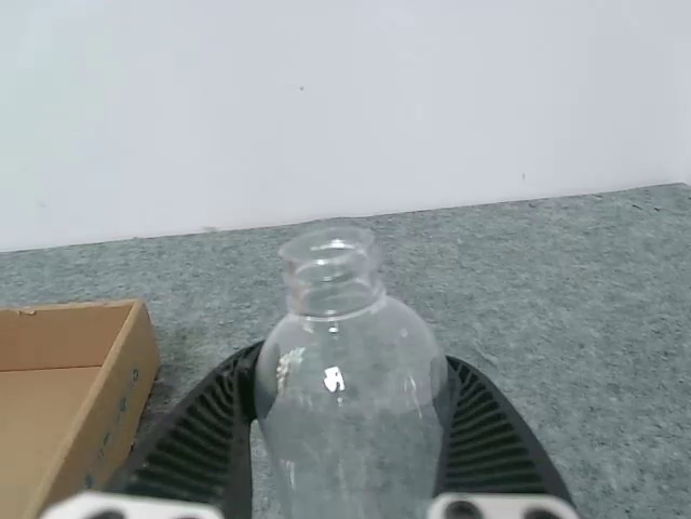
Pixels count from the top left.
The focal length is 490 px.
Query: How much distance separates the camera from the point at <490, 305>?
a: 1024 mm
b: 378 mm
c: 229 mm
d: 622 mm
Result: b
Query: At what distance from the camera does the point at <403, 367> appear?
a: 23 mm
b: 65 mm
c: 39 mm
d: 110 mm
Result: d
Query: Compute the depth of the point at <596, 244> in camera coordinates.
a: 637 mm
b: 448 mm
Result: b
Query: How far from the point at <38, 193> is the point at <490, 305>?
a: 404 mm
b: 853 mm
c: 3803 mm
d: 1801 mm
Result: a
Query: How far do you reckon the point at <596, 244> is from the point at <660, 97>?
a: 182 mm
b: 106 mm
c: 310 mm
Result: a
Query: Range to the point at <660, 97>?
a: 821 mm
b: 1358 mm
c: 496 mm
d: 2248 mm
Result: c
